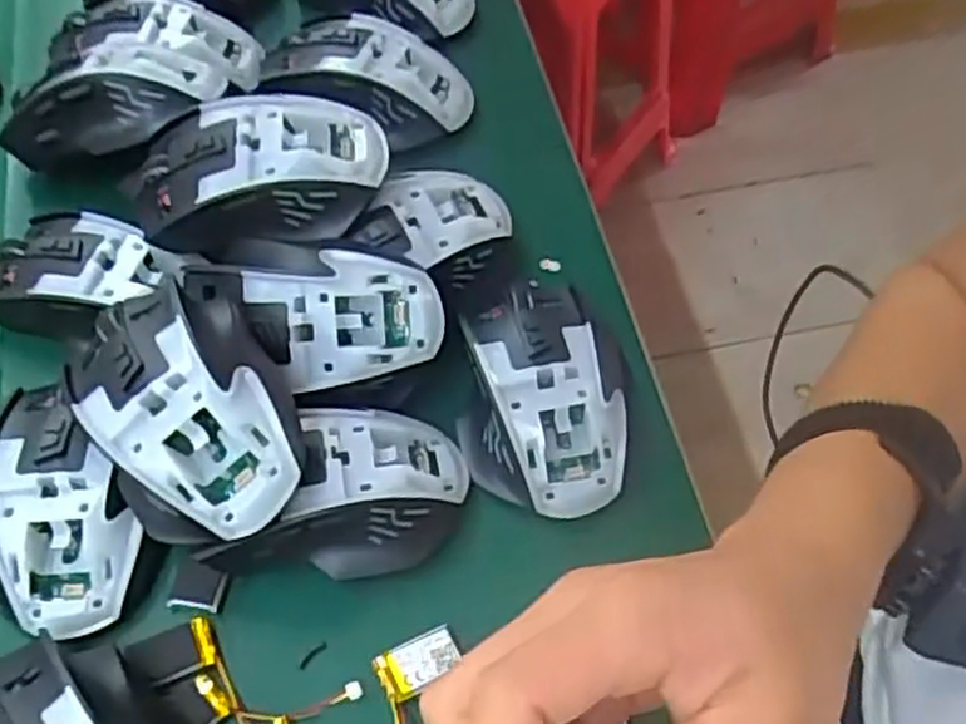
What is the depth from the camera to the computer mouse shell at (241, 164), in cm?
40.9
